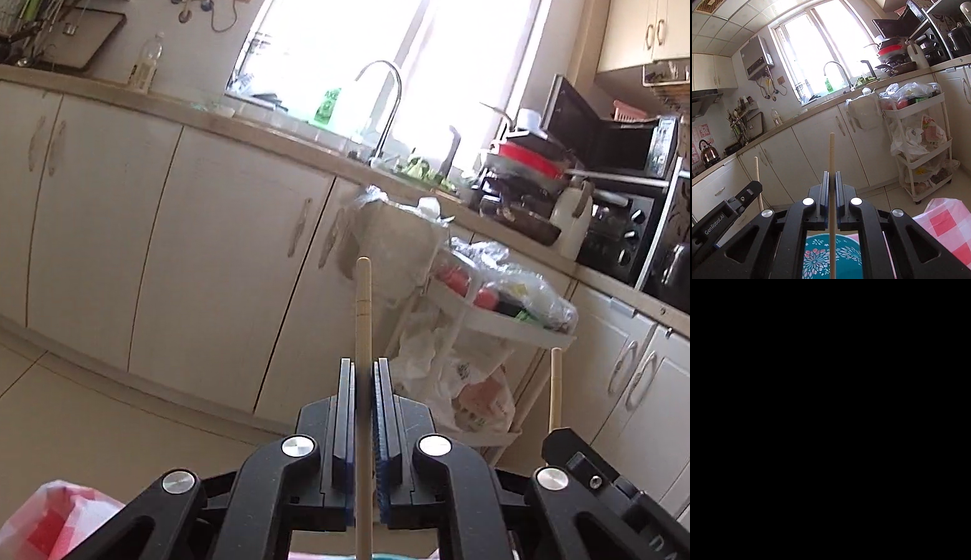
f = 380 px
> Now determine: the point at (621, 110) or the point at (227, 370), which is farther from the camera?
point at (621, 110)
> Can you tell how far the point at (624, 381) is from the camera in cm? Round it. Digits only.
71
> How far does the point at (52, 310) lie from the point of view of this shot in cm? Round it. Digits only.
84
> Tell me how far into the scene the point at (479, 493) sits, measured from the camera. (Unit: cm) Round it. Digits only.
6
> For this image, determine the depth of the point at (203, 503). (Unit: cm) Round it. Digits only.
7
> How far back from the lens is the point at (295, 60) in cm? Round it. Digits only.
127
